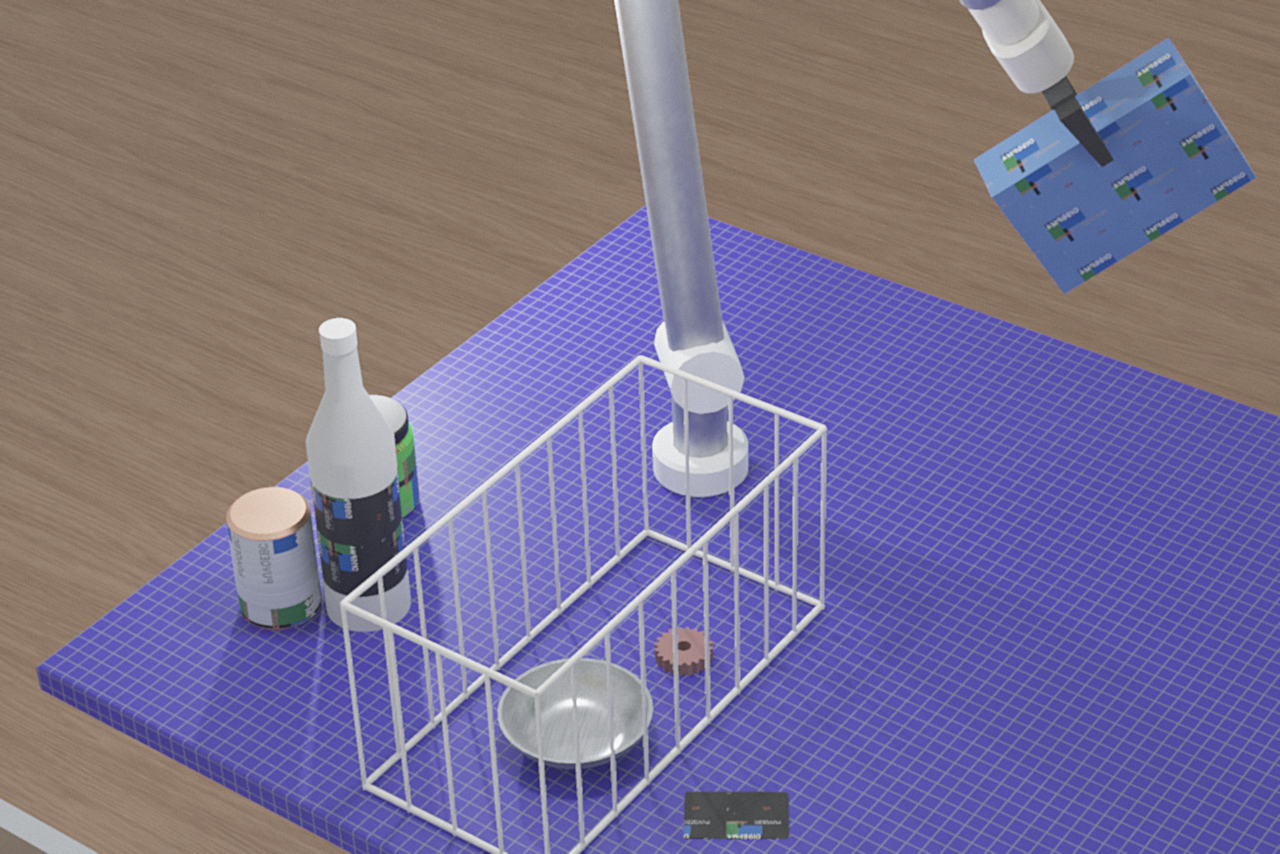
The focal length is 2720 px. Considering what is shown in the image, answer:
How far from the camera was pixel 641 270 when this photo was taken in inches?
113.97

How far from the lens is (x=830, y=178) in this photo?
453.1 cm

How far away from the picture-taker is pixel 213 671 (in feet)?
7.847

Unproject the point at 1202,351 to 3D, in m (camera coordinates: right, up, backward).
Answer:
(0.846, 0.114, -4.095)

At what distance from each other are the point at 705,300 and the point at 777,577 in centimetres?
25.9

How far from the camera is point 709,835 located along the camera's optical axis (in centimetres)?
220.9

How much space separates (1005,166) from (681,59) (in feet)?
1.121

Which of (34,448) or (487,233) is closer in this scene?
(34,448)

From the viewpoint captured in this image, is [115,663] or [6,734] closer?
[115,663]

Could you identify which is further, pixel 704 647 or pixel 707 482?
pixel 707 482

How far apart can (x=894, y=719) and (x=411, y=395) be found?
0.664 m

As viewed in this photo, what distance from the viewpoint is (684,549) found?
8.215ft

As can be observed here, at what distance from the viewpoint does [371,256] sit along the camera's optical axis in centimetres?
437.7

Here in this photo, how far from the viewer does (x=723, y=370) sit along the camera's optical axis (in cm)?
249.7

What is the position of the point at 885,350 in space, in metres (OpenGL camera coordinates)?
(0.249, 0.078, -2.761)

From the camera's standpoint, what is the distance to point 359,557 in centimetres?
237.9

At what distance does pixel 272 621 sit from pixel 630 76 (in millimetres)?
578
